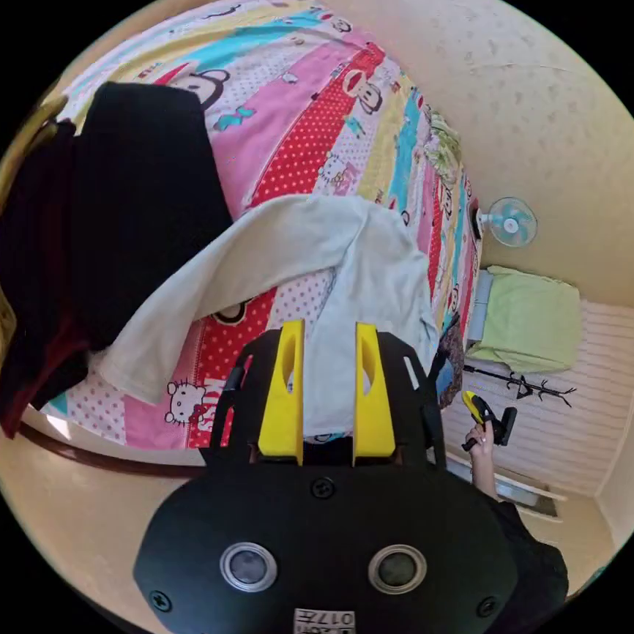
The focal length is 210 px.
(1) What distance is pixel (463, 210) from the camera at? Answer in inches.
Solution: approximately 36.8 inches
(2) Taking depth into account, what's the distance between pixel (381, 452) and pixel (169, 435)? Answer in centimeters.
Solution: approximately 39.0 centimeters
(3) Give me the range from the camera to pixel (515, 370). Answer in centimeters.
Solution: approximately 144.6 centimeters
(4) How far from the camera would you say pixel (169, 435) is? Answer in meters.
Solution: approximately 0.273 meters
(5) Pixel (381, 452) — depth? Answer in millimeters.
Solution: approximately 58 millimeters
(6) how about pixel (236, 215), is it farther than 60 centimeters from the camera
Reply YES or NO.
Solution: NO
